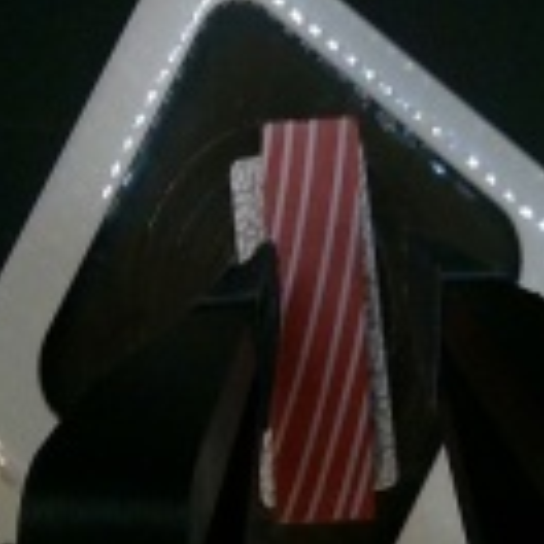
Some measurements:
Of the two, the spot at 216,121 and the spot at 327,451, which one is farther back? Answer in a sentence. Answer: The spot at 216,121 is the more distant one.
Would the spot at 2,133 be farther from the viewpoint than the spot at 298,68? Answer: Yep.
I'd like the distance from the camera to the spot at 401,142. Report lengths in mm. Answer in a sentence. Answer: The camera is 196 mm from the spot at 401,142.
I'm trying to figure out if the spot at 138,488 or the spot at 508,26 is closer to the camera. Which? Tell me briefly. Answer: Looks like the spot at 138,488.
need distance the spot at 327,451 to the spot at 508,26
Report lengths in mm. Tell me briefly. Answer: Roughly 133 mm.
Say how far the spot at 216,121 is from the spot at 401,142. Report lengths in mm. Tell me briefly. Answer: roughly 58 mm
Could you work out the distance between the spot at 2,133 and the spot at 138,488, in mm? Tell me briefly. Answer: Just about 184 mm.
